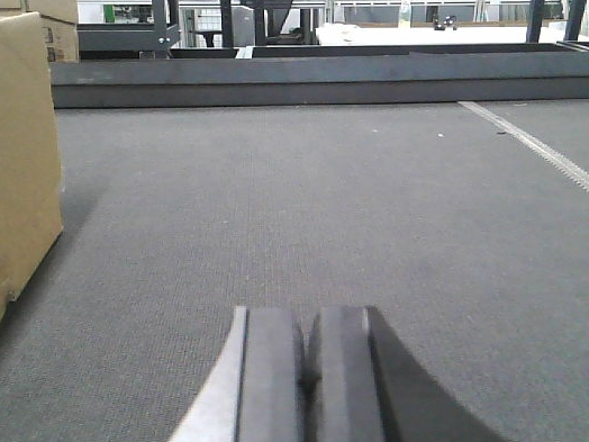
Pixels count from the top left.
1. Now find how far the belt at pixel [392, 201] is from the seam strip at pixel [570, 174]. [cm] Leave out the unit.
22.8
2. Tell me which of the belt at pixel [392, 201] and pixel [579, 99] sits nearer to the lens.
belt at pixel [392, 201]
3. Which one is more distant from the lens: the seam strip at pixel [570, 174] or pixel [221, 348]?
seam strip at pixel [570, 174]
